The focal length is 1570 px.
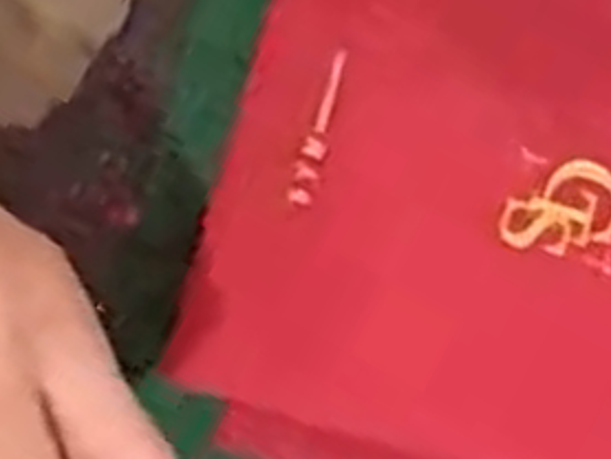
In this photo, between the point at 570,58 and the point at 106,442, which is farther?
the point at 570,58

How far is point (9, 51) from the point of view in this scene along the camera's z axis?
422mm

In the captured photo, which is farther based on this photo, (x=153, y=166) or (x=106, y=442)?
(x=153, y=166)

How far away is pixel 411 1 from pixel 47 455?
0.558ft

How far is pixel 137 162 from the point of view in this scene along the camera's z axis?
42.1 cm

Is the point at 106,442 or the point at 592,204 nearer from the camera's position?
the point at 106,442

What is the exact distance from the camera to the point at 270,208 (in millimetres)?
397

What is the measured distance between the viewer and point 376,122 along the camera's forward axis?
40.3cm

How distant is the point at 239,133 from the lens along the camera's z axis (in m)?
0.401

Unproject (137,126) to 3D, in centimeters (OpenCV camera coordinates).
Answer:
(-4.5, -2.8, 42.3)

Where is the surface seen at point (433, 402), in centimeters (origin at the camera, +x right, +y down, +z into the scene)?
(3.2, 4.3, 39.0)

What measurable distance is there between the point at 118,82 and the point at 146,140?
0.018 metres

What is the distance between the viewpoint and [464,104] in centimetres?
40.6

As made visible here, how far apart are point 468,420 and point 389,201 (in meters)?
0.059

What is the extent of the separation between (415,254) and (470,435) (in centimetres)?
4.7

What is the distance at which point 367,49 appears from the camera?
407mm

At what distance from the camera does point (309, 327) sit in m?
0.392

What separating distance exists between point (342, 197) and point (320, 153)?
1.3 centimetres

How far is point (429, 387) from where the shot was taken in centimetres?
39.0

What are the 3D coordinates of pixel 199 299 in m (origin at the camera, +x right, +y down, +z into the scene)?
(-0.026, 0.017, 0.392)

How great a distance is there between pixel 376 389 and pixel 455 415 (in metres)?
0.021
